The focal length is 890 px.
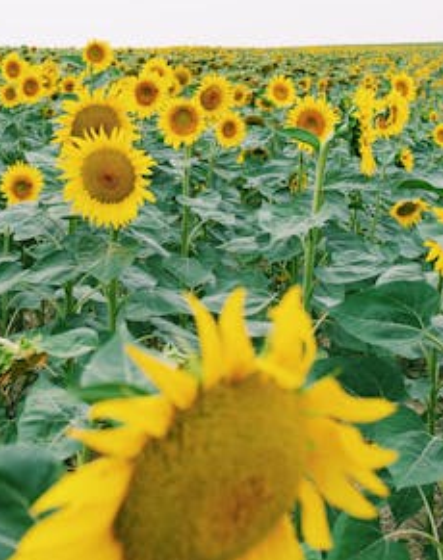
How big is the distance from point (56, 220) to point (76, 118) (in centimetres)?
78

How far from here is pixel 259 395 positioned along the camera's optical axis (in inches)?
32.5

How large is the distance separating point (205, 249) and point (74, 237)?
1562mm

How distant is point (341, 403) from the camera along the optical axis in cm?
87

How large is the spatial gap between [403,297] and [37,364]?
1130 mm

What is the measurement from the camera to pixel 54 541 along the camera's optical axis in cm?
75

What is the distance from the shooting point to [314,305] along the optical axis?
416 cm

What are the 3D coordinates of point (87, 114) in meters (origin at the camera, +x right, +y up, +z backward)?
(-0.68, 0.84, -4.44)

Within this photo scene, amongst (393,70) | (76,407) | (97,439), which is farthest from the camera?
(393,70)

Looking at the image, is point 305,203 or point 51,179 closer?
point 305,203

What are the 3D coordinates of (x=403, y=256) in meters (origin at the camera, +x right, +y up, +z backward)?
(0.98, 0.13, -4.98)

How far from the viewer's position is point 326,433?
898mm

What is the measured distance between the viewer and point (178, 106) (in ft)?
18.5

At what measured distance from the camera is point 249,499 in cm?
80

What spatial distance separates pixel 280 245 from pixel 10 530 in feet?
10.6

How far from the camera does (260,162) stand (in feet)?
24.4

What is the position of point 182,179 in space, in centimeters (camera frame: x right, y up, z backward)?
(-26, 66, -582)

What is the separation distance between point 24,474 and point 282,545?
29 cm

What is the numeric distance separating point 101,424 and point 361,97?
15.6 ft

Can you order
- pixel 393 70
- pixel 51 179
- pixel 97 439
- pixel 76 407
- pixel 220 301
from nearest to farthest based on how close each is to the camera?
pixel 97 439
pixel 76 407
pixel 220 301
pixel 51 179
pixel 393 70

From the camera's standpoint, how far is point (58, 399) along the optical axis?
150 cm

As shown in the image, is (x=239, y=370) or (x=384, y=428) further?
(x=384, y=428)

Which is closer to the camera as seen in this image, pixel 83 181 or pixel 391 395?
pixel 391 395
